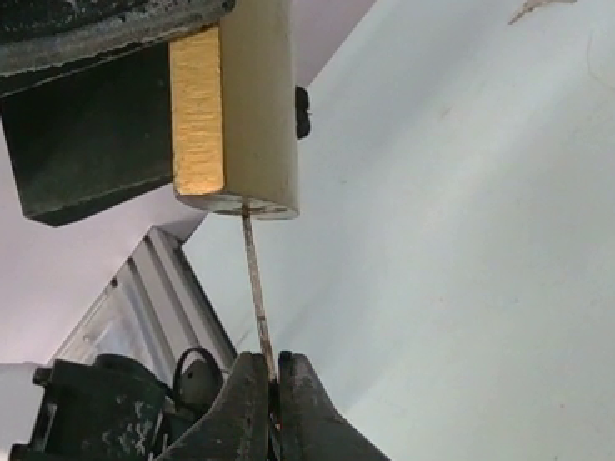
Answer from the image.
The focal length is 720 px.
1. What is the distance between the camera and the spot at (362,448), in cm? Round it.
Approx. 9 cm.
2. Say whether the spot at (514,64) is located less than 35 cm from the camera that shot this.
No.
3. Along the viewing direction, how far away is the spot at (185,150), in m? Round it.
Approx. 0.12 m.
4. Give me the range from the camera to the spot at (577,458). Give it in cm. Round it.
Approx. 34 cm.
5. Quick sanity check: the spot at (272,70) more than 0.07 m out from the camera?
Yes.
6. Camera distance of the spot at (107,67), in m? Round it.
Approx. 0.18 m.
